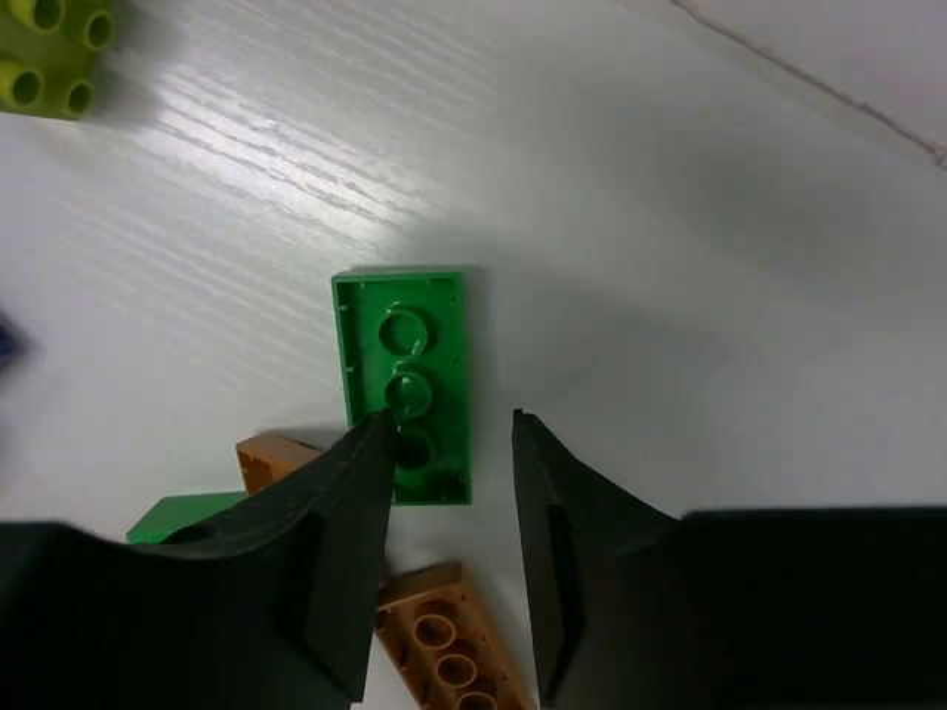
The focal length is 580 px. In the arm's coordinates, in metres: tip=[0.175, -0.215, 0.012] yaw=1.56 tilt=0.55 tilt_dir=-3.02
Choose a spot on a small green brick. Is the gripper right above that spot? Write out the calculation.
Small green brick: at (400, 321)
Where the gripper would land: (454, 420)
Error right in the picture ≈ -0.013 m
Error up in the picture ≈ 0.027 m
Picture right, in the arm's axes = (cos(yaw), sin(yaw)) = (cos(1.56), sin(1.56)) = (0.011, 1.000)
Picture up, in the arm's axes = (-sin(yaw), cos(yaw)) = (-1.000, 0.011)
Move = error right × picture right + error up × picture up = -0.013 × (0.011, 1.000) + 0.027 × (-1.000, 0.011) = (-0.027, -0.013) m
Goal = tip + move = (0.175, -0.215) + (-0.027, -0.013) = (0.148, -0.228) m
Length of the move = √((-0.027)² + (-0.013)²) = 0.030 m
Lined up (within 0.02 m)? 0.030 ≥ 0.02, so no
